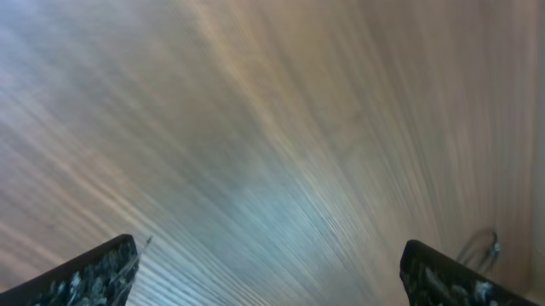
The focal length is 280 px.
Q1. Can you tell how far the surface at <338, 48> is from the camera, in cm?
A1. The camera is 26.5 cm from the surface at <338, 48>.

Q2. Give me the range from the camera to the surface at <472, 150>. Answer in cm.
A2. Maybe 41.9 cm.

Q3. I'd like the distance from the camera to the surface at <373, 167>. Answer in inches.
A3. Roughly 13.6 in from the viewpoint.

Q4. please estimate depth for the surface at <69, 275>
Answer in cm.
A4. Estimated at 6.4 cm.

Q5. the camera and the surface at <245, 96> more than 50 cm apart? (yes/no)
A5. No.

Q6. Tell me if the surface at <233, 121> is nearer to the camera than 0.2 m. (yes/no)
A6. No.

